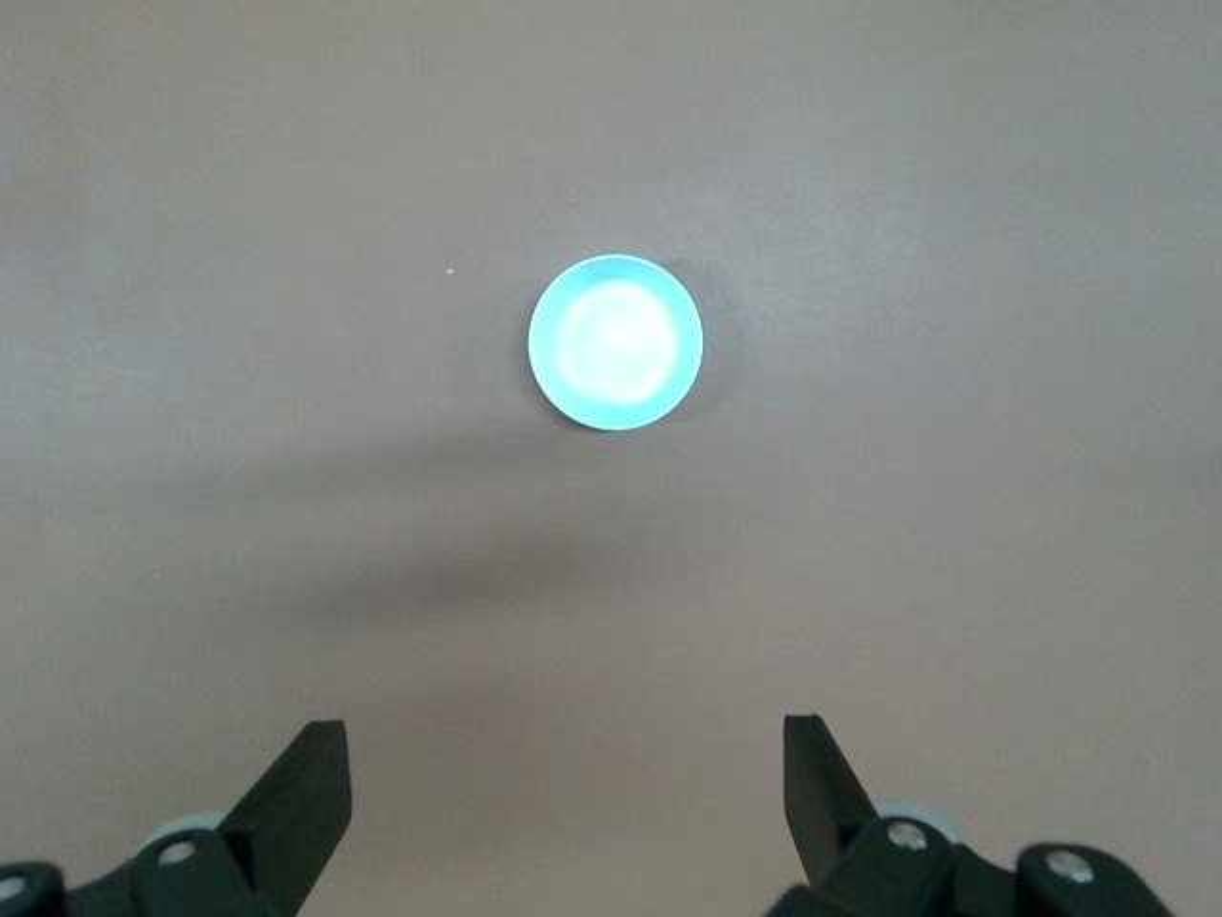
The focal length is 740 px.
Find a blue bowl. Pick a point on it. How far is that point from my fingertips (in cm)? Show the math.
Where the fingertips would meet: at (567, 730), depth ≈ 16.4 cm
Blue bowl: at (617, 342), depth ≈ 54.8 cm
Forward = object depth - fingertip depth = 54.8 - 16.4 = 38.4 cm
Right of the fingertips ≈ 1.2 cm
Down from the fingertips ≈ -14.7 cm
Straight-line distance = √(forward² + right² + down²) = √(38.4² + 1.2² + (-14.7)²) = 41.1 cm
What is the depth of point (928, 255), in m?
0.541
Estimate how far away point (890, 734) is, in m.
0.592
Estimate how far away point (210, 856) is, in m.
0.103
